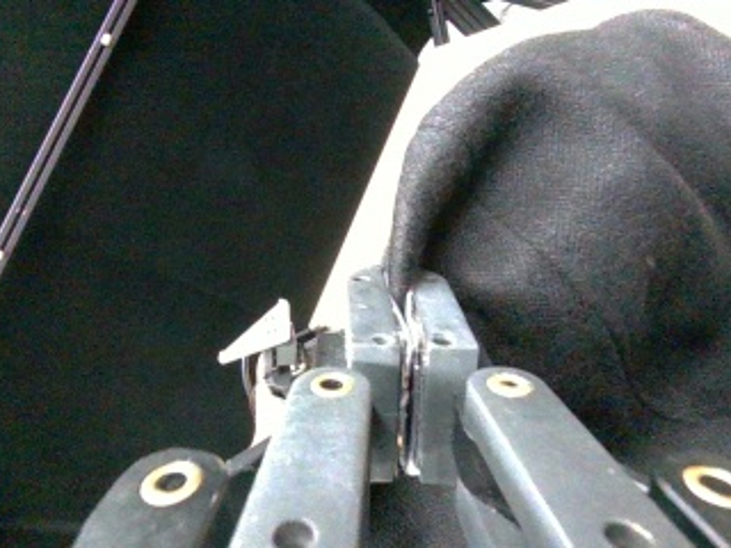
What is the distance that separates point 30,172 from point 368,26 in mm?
1031

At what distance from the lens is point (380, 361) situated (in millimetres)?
85

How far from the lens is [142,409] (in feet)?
4.45

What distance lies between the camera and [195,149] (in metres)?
1.30

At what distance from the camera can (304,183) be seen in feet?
4.89

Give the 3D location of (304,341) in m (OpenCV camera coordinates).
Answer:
(-0.068, 0.076, 0.556)

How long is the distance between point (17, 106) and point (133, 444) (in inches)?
35.68

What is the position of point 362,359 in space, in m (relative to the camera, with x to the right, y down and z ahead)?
(-0.001, 0.015, 0.085)

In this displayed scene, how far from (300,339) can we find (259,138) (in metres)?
0.98

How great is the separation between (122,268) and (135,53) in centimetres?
53.0

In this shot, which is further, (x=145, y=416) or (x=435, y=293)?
(x=145, y=416)

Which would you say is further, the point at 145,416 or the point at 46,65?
the point at 145,416

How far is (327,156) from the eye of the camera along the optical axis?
4.982 feet

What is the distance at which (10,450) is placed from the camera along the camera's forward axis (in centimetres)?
120.1

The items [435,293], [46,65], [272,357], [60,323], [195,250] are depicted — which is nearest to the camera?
[435,293]

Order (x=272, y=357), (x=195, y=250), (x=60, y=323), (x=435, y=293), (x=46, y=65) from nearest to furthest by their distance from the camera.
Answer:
(x=435, y=293)
(x=272, y=357)
(x=46, y=65)
(x=60, y=323)
(x=195, y=250)

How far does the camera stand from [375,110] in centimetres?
158.6

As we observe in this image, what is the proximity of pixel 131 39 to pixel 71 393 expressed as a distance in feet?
2.95

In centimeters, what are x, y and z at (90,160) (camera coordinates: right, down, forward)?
(-66.2, -27.2, 116.7)

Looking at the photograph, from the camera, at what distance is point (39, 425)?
1.23 metres

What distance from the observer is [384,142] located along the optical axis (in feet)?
5.33

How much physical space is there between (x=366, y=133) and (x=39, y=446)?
4.165 feet

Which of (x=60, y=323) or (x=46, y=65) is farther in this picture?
(x=60, y=323)
